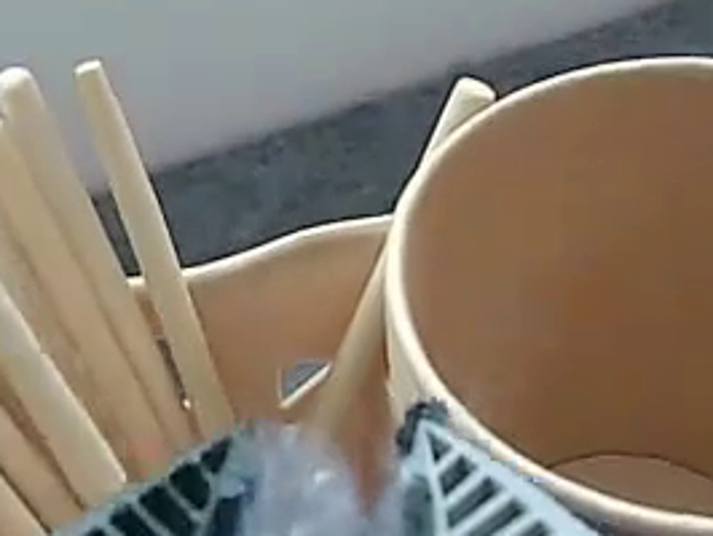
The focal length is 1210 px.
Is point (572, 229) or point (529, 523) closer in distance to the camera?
point (529, 523)

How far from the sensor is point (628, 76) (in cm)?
17.2

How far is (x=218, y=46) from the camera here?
0.417 m

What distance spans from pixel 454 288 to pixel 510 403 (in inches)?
1.33

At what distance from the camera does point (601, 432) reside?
21.4 cm

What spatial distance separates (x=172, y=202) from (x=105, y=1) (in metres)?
0.079

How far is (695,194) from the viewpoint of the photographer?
0.182 metres

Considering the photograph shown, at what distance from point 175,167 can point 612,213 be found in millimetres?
280

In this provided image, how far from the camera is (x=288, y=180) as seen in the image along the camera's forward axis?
43.9 cm

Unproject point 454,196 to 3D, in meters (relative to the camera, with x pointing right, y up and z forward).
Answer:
(0.013, 0.010, 0.167)

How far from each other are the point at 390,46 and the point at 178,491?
1.154ft

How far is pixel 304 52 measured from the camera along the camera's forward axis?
43.8cm

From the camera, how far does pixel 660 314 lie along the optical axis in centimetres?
19.7

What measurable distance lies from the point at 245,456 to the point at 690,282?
9.2 cm

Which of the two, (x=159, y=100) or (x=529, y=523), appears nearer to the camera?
(x=529, y=523)

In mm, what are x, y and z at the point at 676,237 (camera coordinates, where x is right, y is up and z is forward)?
(49, 5, 187)

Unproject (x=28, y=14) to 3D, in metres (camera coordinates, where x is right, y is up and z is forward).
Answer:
(-0.102, 0.079, 0.372)

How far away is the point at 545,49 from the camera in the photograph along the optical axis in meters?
0.493

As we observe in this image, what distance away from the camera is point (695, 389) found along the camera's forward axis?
8.03 inches

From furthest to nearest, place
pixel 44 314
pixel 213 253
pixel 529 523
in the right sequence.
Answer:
pixel 213 253
pixel 44 314
pixel 529 523

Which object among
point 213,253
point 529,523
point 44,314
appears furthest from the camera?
point 213,253

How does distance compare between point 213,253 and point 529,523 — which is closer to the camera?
point 529,523
